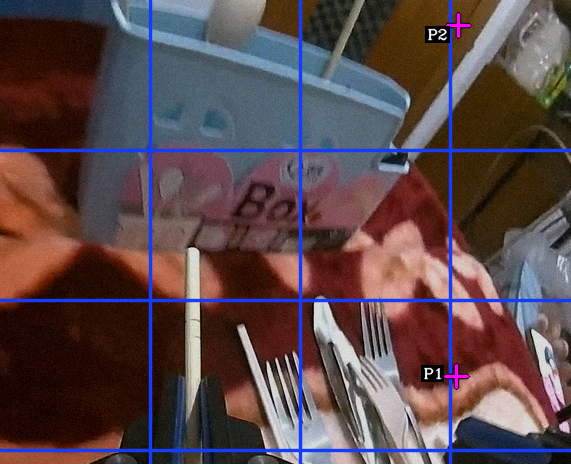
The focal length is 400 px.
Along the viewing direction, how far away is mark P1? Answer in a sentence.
It's roughly 9.9 inches from the lens.
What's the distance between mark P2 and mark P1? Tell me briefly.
Approximately 57.1 inches.
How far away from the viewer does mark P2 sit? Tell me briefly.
Roughly 50.1 inches.
